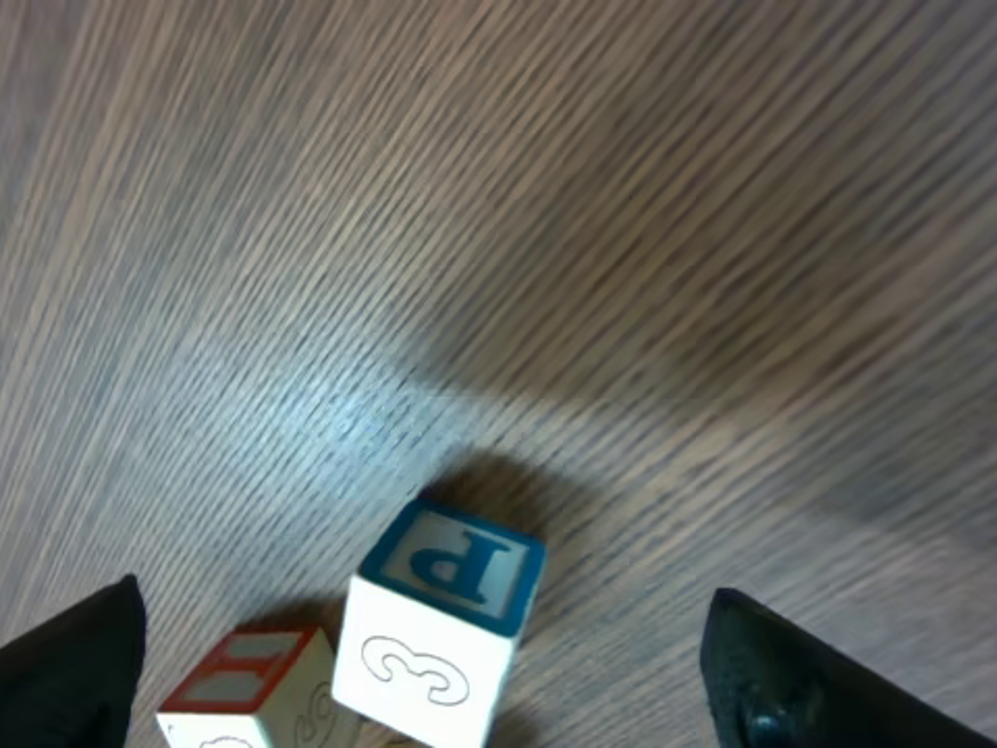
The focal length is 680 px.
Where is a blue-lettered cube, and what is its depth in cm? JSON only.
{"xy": [441, 593], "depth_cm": 11.4}
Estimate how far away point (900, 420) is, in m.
0.104
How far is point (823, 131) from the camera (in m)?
0.096
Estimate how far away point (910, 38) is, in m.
0.090
